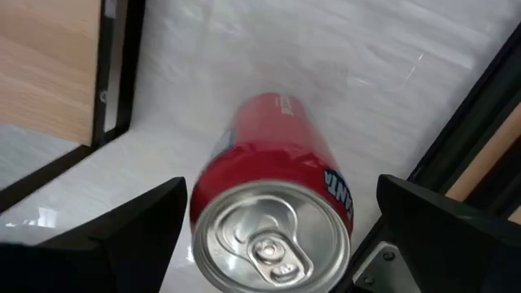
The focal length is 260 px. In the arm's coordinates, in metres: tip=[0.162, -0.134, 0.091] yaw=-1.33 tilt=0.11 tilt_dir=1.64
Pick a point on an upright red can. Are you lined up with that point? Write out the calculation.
Upright red can: pixel (273, 195)
Spot straight below the gripper: (285, 190)
Offset right in the image: about -0.004 m
Offset up in the image: about 0.011 m
Image right, in the arm's axes = (cos(yaw), sin(yaw)) = (cos(-1.33), sin(-1.33)) = (0.238, -0.971)
Image up, in the arm's axes = (-sin(yaw), cos(yaw)) = (0.971, 0.238)
Move = offset right * image right + offset up * image up = -0.004 * (0.238, -0.971) + 0.011 * (0.971, 0.238) = (0.010, 0.007) m
Target = tip + move = (0.162, -0.134) + (0.010, 0.007) = (0.172, -0.127) m
Length of the move = sqrt(0.010^2 + 0.007^2) = 0.012 m
Lined up (within 0.02 m)? 0.012 < 0.02, so yes
